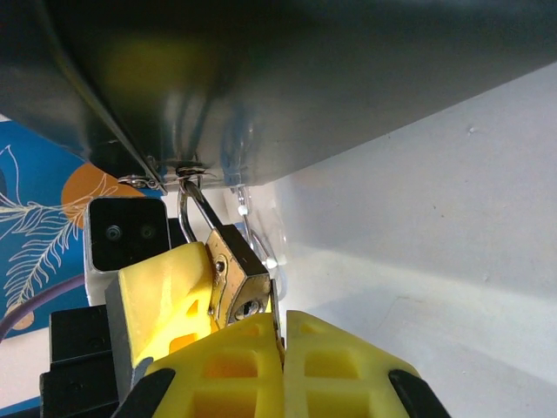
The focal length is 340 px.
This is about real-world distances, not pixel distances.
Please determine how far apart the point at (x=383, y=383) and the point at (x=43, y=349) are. about 81.0 cm
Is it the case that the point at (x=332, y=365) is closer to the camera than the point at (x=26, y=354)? yes
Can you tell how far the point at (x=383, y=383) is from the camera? about 6.0 cm
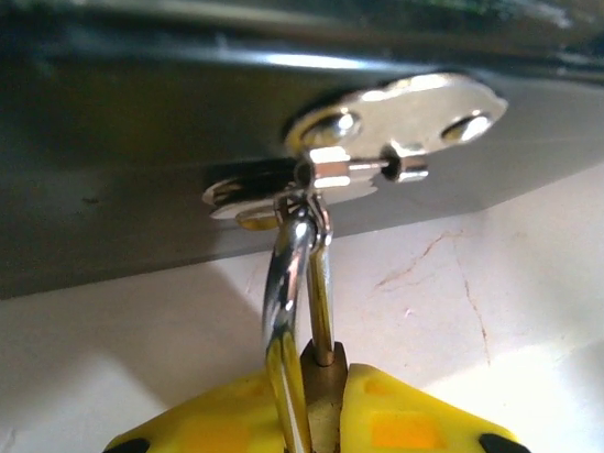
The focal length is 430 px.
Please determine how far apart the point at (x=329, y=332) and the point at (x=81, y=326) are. about 5.3 cm
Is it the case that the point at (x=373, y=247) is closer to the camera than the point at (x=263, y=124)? no
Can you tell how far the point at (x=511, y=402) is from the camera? about 14.2 cm
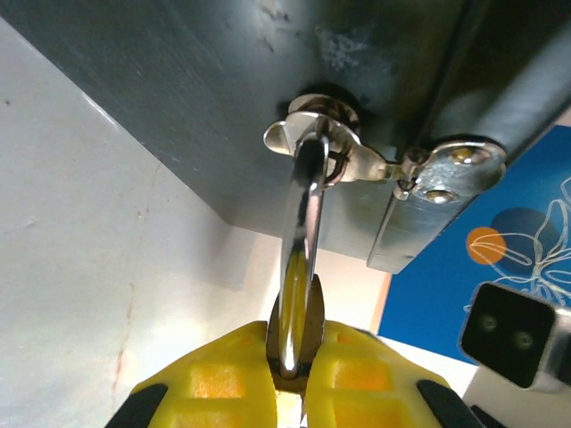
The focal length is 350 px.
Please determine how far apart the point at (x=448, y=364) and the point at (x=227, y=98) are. about 61.8 cm
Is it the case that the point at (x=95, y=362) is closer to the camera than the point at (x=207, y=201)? yes
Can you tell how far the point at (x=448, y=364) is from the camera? about 55.7 cm
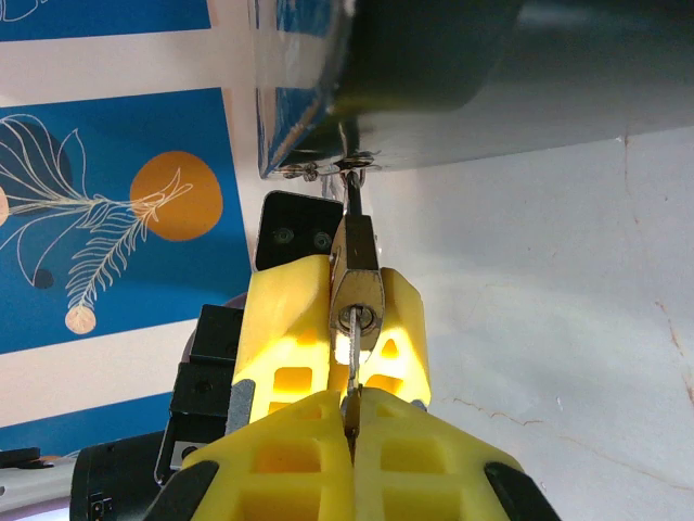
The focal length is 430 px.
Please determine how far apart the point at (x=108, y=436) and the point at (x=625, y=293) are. about 87.2 cm
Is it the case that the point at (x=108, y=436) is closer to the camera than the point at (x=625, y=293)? no
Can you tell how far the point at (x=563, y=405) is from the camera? about 16.9 cm
